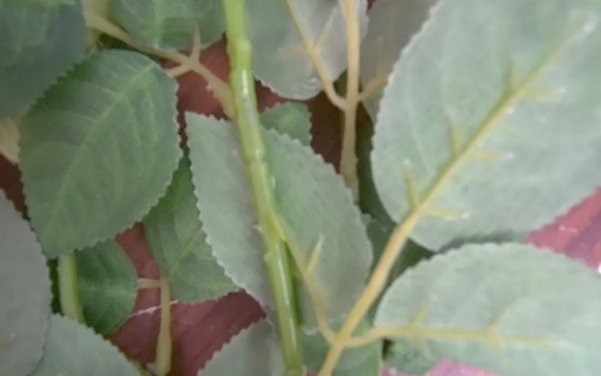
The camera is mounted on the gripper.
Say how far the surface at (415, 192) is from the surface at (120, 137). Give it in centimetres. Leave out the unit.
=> 6.6
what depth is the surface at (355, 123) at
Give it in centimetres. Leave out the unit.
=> 10.5
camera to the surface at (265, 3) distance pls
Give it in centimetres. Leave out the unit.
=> 10.3
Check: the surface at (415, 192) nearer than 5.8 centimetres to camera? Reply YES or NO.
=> NO
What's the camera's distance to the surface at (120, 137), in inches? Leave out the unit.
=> 3.5
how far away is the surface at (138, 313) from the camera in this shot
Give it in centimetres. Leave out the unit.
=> 10.5
